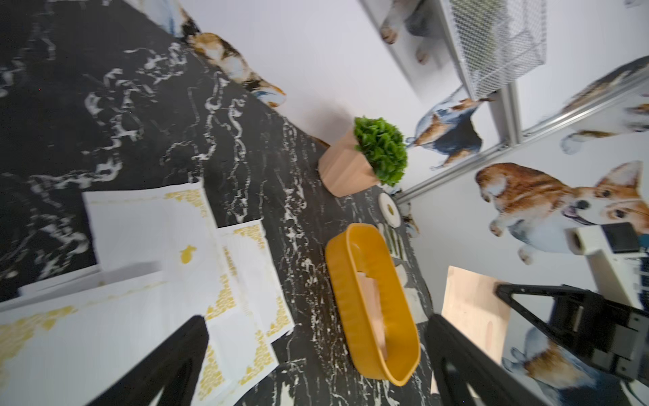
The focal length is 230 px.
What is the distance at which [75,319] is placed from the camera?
0.163 metres

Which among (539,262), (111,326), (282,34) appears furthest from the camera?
(539,262)

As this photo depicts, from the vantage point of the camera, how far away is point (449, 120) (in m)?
0.642

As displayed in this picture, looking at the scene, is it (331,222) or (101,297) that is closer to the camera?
(101,297)

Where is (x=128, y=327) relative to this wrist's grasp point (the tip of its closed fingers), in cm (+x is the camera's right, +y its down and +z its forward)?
(-14.9, 4.5, 8.3)

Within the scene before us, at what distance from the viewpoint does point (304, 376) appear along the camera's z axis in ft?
0.961

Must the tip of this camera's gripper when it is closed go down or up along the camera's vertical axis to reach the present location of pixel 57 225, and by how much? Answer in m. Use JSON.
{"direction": "up", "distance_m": 0.030}

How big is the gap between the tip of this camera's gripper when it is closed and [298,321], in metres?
0.253

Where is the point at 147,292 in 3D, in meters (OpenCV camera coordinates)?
(-0.146, 0.076, 0.195)

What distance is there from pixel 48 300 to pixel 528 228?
956mm

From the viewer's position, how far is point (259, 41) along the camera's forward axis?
1.350 ft

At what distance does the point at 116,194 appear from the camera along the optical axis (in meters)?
0.212

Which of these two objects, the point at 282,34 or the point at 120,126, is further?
the point at 282,34

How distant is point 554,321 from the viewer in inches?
10.24

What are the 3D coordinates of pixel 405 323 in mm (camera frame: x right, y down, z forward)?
(173, 230, 444)

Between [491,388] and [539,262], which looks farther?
[539,262]

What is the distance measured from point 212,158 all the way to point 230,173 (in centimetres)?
3.1

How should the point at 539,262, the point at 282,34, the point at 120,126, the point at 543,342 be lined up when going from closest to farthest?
the point at 120,126 → the point at 282,34 → the point at 543,342 → the point at 539,262

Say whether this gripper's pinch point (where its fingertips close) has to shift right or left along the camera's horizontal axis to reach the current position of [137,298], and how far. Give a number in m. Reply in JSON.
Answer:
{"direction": "left", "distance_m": 0.150}

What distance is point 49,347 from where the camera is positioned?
0.498 feet

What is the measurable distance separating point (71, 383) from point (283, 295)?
0.206m

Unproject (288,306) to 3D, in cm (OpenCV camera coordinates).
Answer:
(-4.1, 14.2, 31.8)

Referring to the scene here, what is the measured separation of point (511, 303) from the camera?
0.904 feet

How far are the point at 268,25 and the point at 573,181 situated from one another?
86.7cm

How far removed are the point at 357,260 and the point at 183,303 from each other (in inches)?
13.96

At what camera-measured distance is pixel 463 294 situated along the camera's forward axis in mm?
292

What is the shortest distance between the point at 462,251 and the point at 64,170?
3.033 feet
